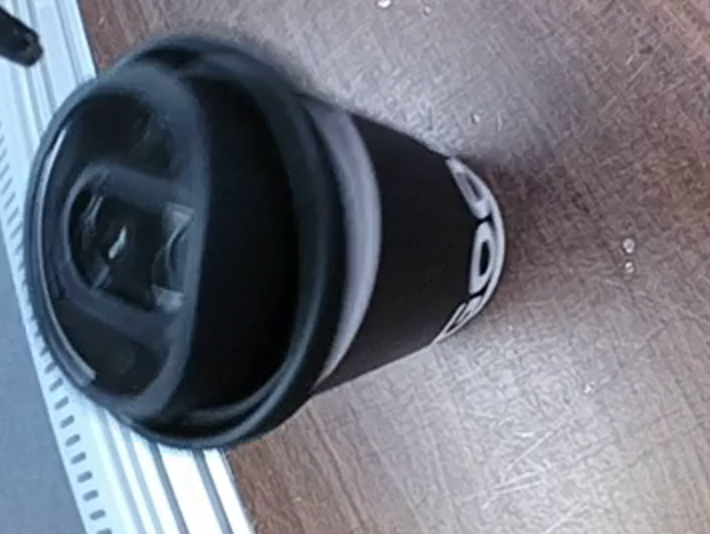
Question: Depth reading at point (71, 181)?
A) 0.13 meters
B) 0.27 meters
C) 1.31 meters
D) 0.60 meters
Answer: A

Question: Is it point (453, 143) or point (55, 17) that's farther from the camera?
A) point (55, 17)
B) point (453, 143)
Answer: A

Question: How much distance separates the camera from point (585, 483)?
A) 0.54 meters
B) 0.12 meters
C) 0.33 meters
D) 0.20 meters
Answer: D

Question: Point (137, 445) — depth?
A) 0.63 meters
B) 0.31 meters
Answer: B

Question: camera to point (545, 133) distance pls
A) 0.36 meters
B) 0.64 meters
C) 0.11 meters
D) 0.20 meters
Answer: D

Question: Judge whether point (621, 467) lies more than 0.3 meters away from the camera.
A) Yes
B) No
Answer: B

